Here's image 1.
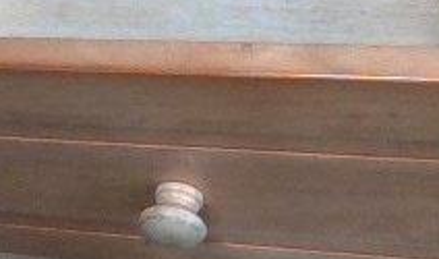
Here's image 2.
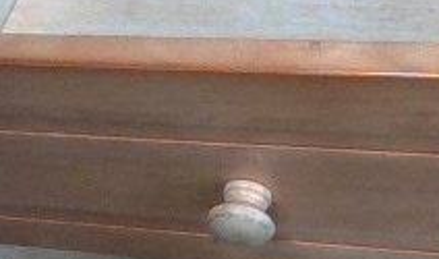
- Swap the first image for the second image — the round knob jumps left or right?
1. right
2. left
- 1. right
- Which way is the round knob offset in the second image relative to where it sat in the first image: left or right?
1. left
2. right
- 2. right
